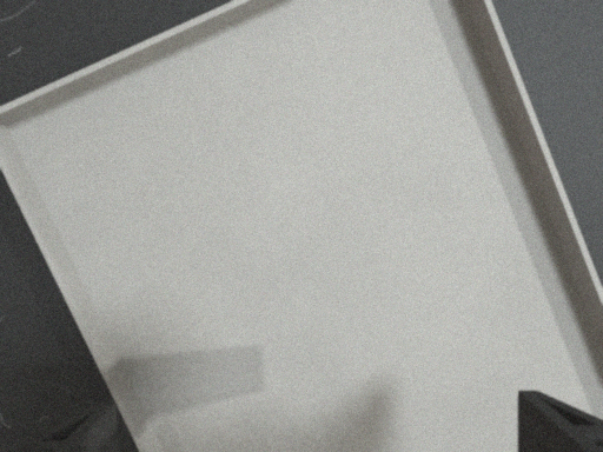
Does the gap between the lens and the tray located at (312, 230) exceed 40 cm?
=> no
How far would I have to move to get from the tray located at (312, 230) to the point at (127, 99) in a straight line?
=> Roughly 8.0 cm.
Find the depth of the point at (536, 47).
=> 15.2 cm or so.
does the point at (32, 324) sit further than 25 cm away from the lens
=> no
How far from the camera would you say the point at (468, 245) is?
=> Estimated at 15.4 cm.
